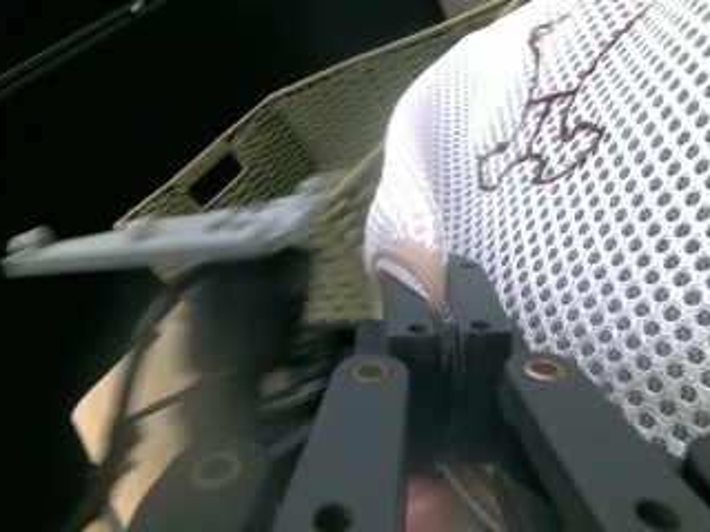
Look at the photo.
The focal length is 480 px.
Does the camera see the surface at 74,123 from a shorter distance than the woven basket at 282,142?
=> No.
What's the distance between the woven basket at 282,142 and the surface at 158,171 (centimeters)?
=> About 75.5 cm apart.
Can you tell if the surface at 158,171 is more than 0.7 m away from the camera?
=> Yes.
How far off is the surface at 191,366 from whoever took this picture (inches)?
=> 6.0 in, roughly.
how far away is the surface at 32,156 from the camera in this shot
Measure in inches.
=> About 45.0 in from the camera.
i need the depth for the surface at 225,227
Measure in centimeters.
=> 14.1 cm.
